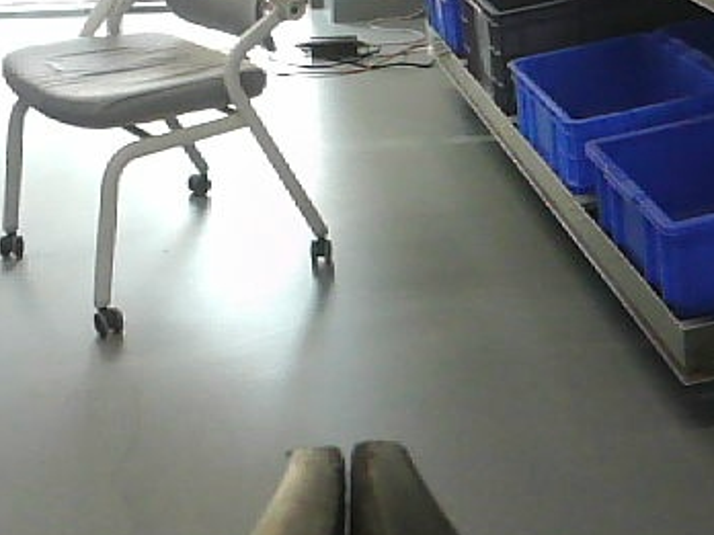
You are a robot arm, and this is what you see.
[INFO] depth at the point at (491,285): 205cm
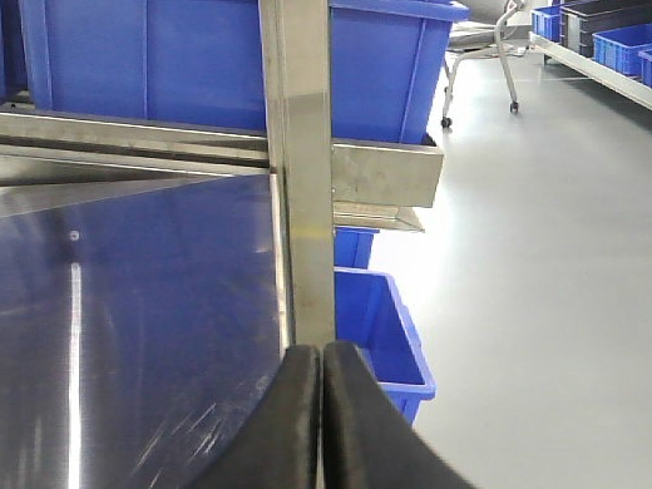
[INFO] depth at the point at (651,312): 173cm
